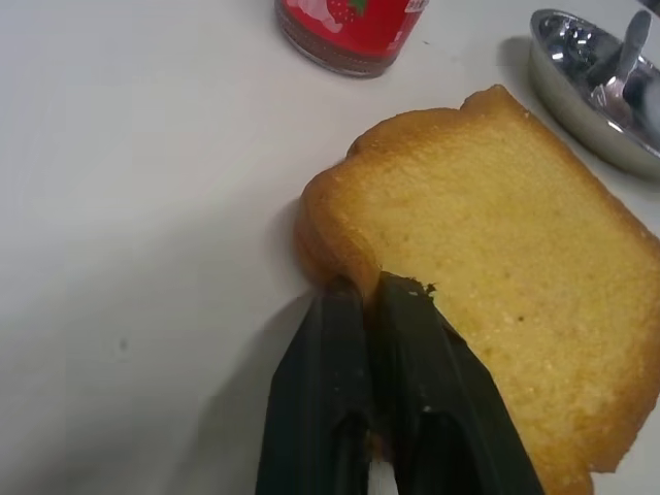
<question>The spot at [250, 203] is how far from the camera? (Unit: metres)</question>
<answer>Around 0.115 metres</answer>
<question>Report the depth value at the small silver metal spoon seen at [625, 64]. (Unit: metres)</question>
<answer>Around 0.258 metres</answer>
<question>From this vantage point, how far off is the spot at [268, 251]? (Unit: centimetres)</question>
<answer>Around 10.9 centimetres</answer>
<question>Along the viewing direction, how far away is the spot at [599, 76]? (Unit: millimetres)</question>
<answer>Around 261 millimetres</answer>
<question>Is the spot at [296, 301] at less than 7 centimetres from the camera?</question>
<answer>No</answer>
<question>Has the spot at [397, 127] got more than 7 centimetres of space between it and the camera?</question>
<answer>Yes</answer>
